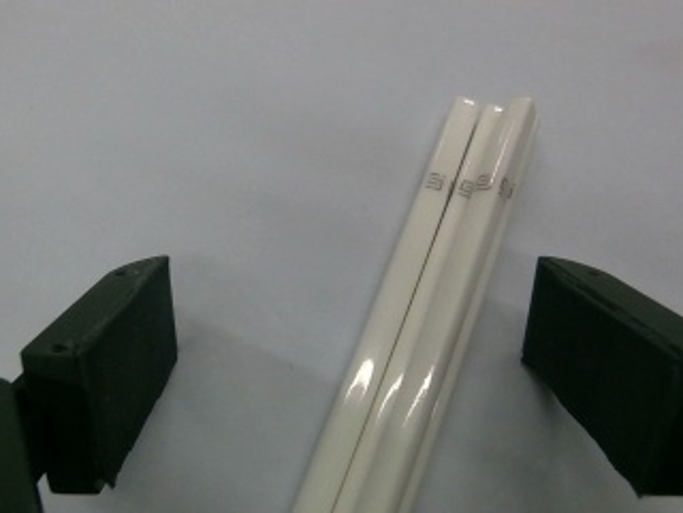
Query: Is distance camera to the point at (165, 195) smaller than 9 centimetres? Format: JSON
Result: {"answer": false}
Query: What's the camera depth reading for the chopsticks near (434, 321), in centimetres? Round it. Format: JSON
Result: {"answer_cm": 10}
Query: Calculate the distance from the point at (523, 420) to the chopsticks near (434, 321). In centimetres, please. Round it. Format: JSON
Result: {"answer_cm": 3}
Query: Estimate the distance between the camera and the point at (357, 409). In centimetres, please. Round it. Format: JSON
Result: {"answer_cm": 9}
Query: Could you estimate how far the point at (282, 214) is from the camera, in centimetres? Round it. Format: JSON
Result: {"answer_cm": 12}
